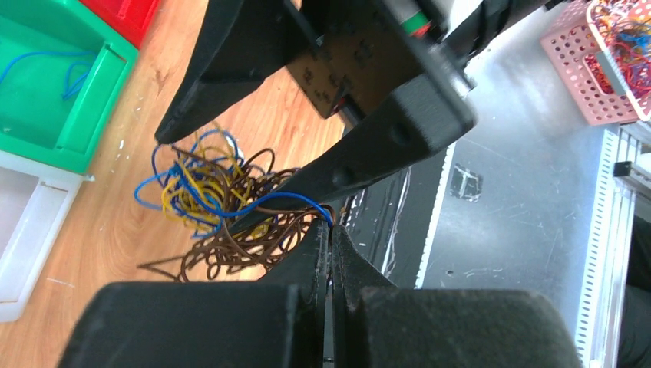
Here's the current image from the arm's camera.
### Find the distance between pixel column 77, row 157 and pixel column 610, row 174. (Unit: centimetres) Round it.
82 cm.

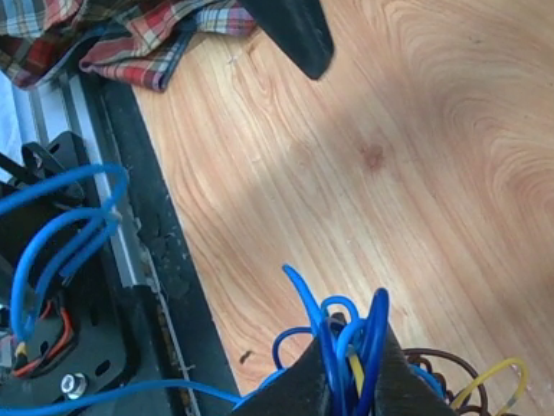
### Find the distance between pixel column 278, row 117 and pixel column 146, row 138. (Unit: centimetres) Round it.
11 cm.

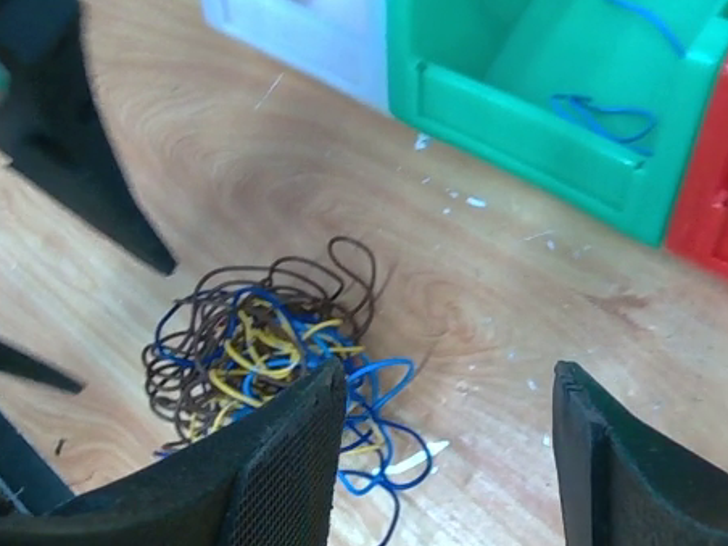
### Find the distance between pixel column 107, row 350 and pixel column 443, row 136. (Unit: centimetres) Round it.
21 cm.

